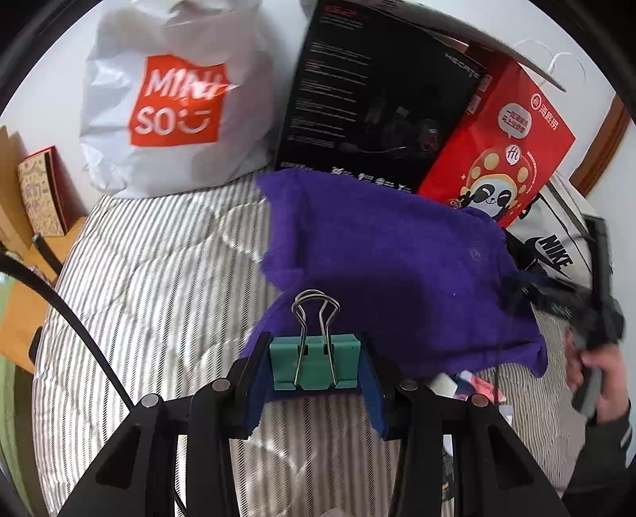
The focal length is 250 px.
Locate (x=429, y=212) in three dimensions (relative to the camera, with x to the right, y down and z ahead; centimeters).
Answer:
(15.1, -8.4, 28.8)

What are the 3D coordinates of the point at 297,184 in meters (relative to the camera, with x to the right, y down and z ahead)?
(-0.016, -0.092, 0.233)

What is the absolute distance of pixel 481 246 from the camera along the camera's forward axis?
12.19 inches

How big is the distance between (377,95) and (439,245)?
0.661ft

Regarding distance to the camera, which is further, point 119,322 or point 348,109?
point 348,109

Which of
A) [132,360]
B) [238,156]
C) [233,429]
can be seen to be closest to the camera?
[233,429]

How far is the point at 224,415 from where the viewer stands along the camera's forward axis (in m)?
0.06

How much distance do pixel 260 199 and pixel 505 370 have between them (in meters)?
0.36

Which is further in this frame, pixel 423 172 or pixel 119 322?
pixel 423 172

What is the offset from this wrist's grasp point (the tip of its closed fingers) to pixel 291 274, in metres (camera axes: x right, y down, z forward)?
(-0.015, -0.036, 0.039)

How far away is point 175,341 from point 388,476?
0.20 meters

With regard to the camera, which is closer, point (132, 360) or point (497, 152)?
point (132, 360)

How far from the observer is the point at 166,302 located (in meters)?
0.17

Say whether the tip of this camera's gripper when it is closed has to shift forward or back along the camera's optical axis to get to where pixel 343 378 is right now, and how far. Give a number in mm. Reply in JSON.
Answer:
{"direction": "back", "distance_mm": 21}

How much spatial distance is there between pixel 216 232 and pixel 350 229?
0.460 feet

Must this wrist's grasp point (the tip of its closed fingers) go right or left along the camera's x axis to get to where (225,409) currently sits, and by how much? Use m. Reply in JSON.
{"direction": "left", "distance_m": 0.028}

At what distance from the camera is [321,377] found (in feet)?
0.36

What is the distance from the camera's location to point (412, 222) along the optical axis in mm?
291

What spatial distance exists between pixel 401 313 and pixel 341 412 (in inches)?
4.18

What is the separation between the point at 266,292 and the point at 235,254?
49 millimetres

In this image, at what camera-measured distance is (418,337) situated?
208 millimetres

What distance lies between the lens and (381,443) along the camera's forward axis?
0.501 ft

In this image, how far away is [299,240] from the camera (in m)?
0.21

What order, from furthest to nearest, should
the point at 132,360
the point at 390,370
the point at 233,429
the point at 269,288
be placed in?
the point at 269,288
the point at 132,360
the point at 390,370
the point at 233,429

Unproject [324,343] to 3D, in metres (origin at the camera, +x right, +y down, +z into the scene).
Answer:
(0.005, 0.030, 0.106)

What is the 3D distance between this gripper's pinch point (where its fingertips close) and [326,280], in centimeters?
9.2

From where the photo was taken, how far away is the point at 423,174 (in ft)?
0.98
